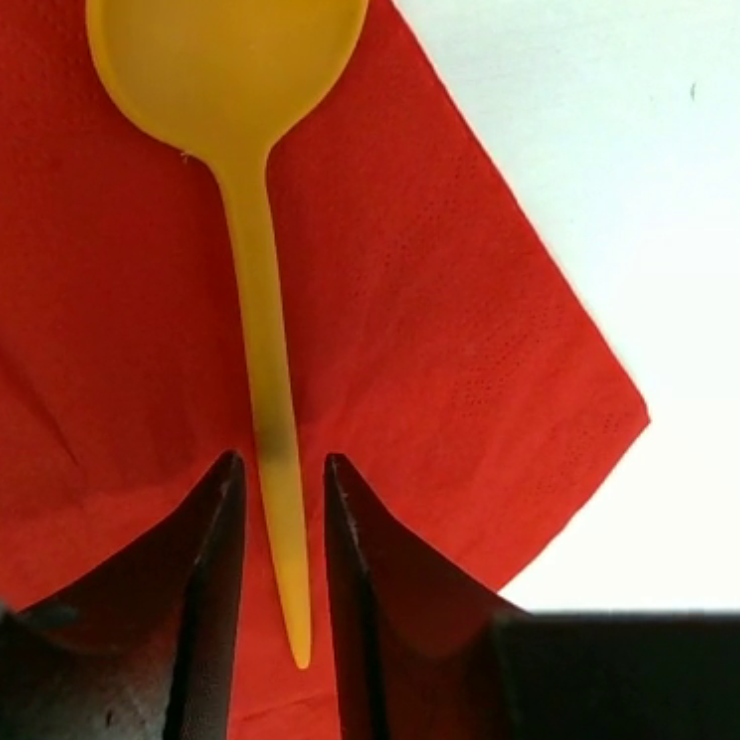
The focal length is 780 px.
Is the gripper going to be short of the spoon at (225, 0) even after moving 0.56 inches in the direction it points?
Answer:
yep
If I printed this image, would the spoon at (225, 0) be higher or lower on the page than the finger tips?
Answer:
higher
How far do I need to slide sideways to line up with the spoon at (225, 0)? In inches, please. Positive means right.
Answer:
-0.3
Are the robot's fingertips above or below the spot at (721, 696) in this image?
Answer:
above
